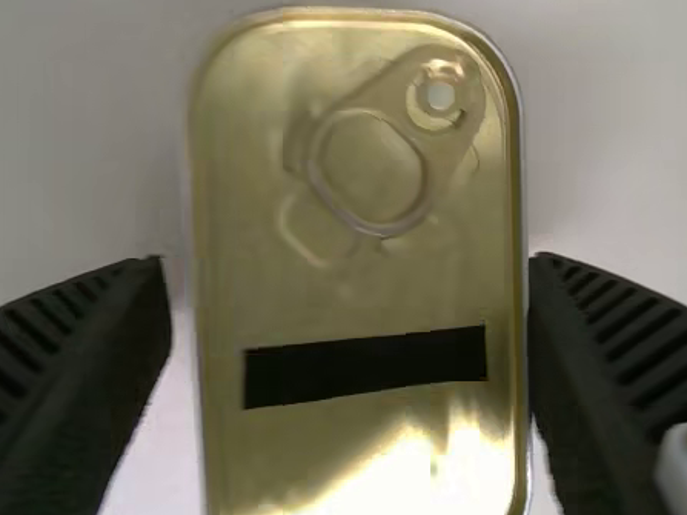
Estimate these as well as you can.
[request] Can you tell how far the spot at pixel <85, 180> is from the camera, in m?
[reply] Looks like 0.134 metres.
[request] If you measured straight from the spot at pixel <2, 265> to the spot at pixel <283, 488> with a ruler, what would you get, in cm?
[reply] Around 8.1 centimetres.
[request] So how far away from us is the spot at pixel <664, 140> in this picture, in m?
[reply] Estimated at 0.154 metres.
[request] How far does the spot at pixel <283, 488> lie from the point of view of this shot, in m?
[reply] I'd say 0.098 metres.
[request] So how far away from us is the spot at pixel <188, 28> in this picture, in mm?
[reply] 133 millimetres or so.
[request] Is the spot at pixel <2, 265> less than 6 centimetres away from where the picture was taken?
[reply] Nope
